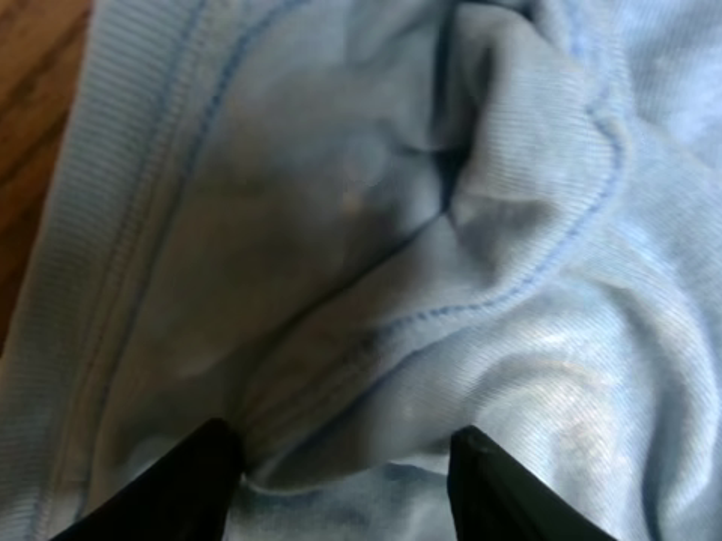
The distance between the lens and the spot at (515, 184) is 7.5 centimetres.
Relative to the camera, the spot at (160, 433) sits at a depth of 9.0 centimetres.
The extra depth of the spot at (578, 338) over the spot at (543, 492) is 2.5 centimetres.
